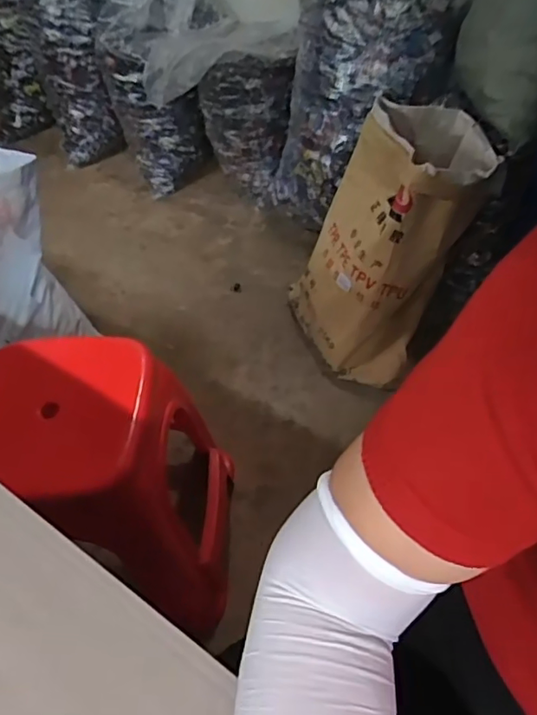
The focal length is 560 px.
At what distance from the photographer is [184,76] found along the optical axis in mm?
1617

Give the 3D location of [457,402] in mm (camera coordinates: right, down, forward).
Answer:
(82, 19, 241)

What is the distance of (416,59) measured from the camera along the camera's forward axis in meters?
1.278

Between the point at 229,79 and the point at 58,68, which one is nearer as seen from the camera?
the point at 229,79

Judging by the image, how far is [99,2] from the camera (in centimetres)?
169.1

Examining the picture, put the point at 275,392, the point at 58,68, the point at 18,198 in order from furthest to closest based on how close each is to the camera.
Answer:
the point at 58,68 > the point at 275,392 > the point at 18,198

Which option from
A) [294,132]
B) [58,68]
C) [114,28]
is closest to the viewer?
[294,132]

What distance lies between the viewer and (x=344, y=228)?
121.7 centimetres

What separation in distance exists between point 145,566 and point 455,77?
1298 mm

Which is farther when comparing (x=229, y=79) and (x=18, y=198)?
(x=229, y=79)

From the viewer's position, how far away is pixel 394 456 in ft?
0.873

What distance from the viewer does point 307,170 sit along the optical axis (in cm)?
148.3

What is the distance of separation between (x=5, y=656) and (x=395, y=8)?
54.29 inches

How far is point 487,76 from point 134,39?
3.526ft

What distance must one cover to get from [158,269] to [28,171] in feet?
2.332

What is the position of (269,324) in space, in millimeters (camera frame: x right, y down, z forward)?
(4, -92, 1534)

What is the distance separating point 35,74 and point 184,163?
758 mm

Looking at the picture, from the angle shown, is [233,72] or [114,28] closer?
[233,72]

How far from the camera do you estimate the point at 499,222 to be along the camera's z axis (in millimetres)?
1311

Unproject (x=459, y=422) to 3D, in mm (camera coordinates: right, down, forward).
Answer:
(83, 28, 241)

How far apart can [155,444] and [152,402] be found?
70mm

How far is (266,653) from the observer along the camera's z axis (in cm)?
29.7

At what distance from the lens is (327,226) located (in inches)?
50.26
